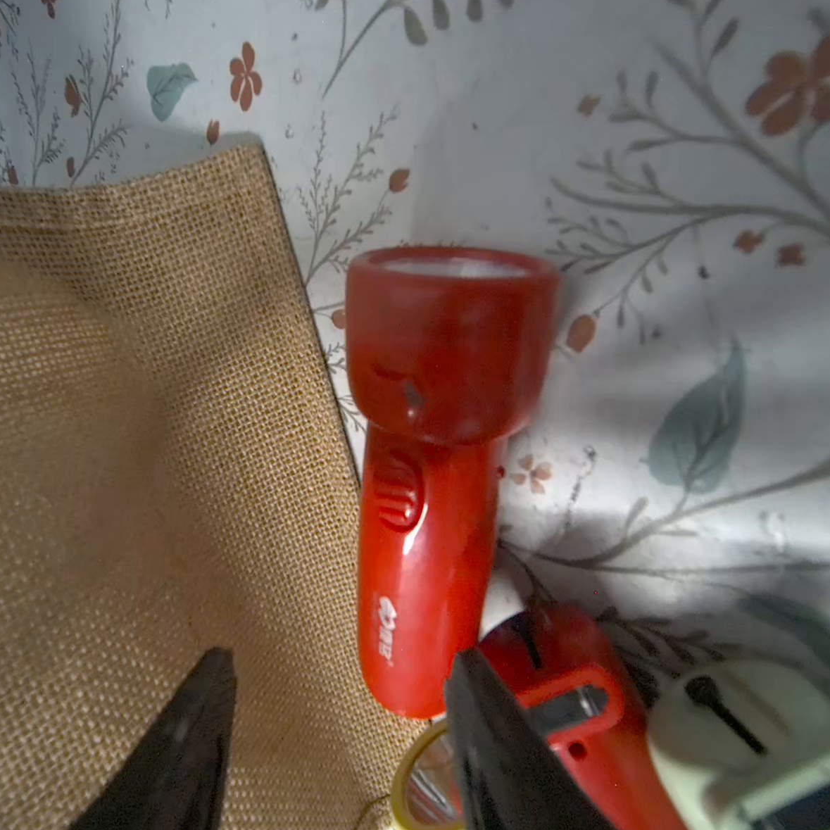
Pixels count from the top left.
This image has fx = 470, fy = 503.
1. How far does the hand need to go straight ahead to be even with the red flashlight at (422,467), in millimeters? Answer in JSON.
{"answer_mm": 28}
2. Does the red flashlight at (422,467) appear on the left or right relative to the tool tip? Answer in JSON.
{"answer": "right"}
